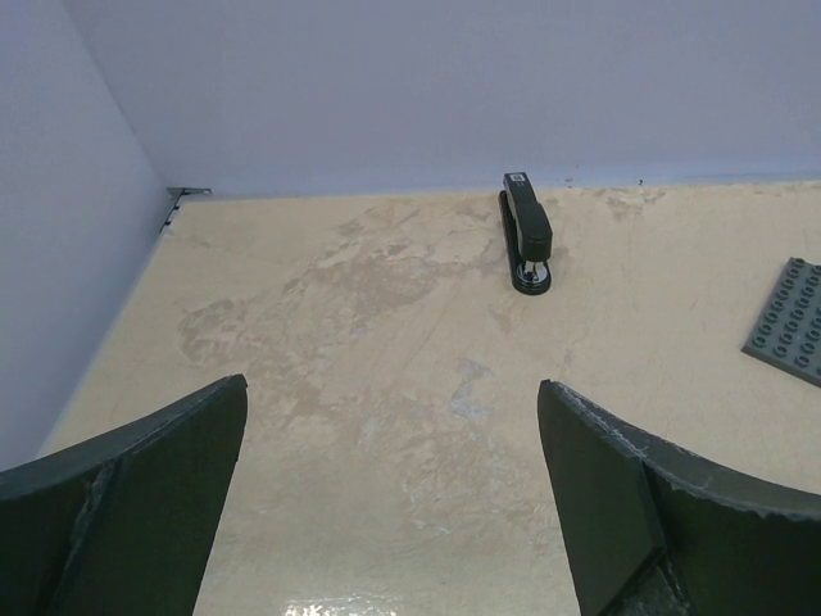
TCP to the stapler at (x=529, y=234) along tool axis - 26 centimeters.
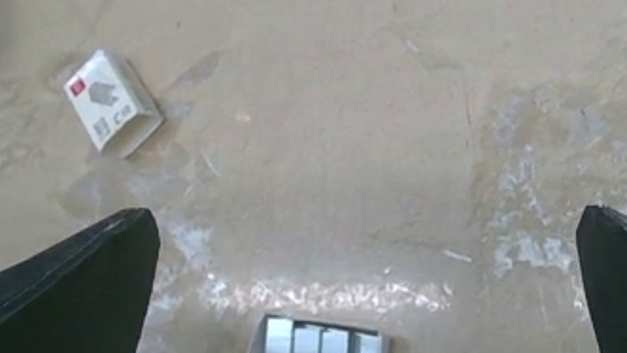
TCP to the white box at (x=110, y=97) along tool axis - 18 centimeters.
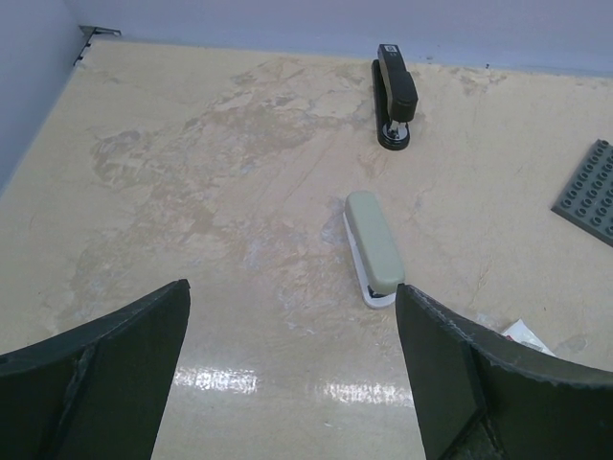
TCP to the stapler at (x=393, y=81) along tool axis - 31 centimeters.
